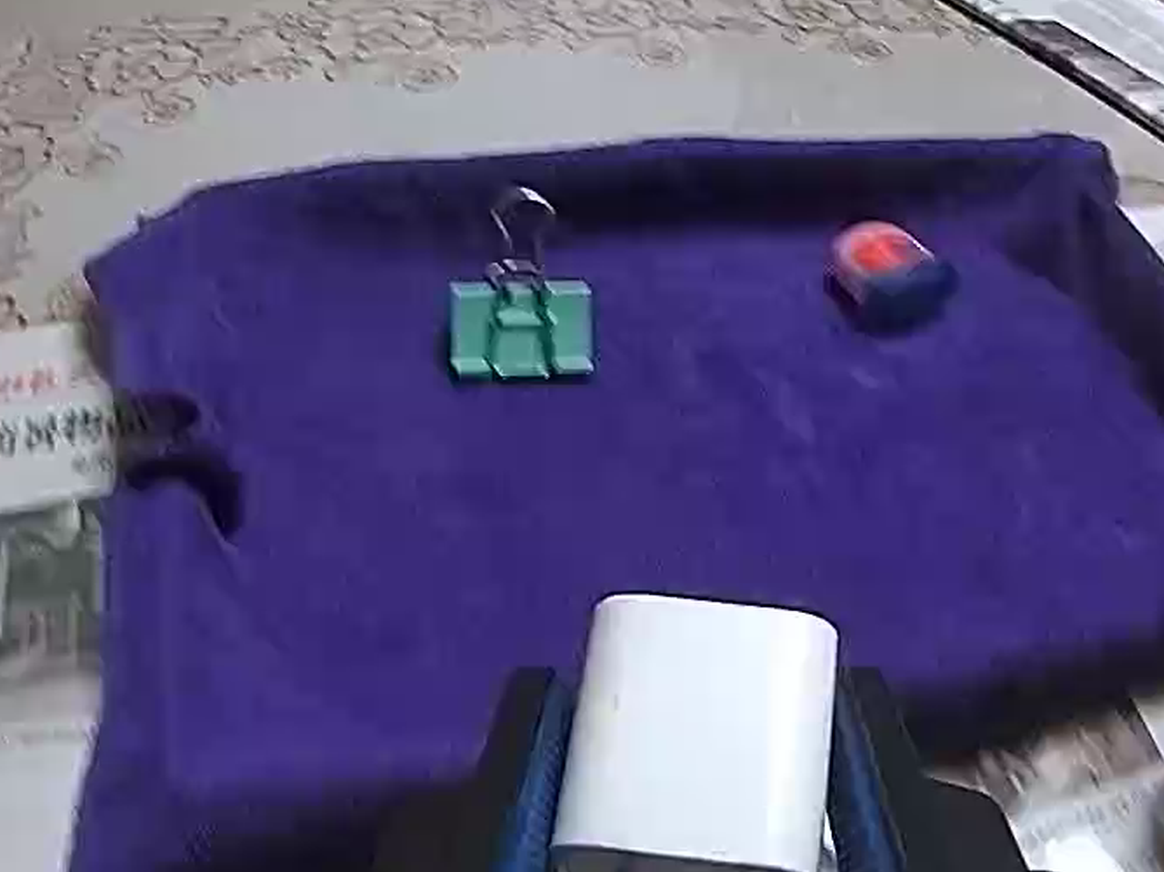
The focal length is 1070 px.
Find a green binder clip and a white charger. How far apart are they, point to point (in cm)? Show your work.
Green binder clip: at (522, 322), depth ~ 31.1 cm
White charger: at (707, 707), depth ~ 10.3 cm
Difference in the image plane ~ 7.8 cm
Depth difference = 31.1 - 10.3 = 20.8 cm
Straight-line distance = sqrt(difference in the image plane**2 + depth difference**2) = sqrt(7.8**2 + 20.8**2) = 22.2 cm
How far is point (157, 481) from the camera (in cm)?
23.0
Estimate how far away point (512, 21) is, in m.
0.485
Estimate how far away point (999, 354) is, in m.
0.356
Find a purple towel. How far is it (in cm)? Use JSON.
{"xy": [1036, 503], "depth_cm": 31.2}
